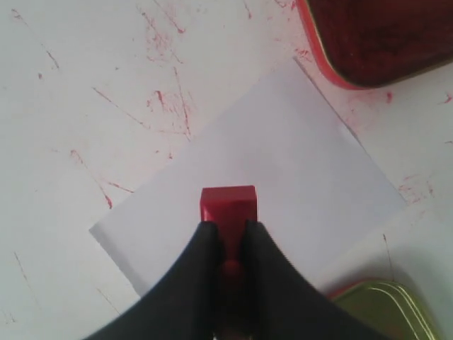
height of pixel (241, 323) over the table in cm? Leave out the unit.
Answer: 10.3
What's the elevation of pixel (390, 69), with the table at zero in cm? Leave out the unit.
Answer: 1.8
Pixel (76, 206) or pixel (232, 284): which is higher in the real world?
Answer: pixel (232, 284)
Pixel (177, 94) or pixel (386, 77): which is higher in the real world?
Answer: pixel (386, 77)
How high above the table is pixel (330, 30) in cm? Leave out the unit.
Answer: 2.0
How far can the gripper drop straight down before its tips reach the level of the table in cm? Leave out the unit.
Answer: 8.6
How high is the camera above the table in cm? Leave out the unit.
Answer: 20.3
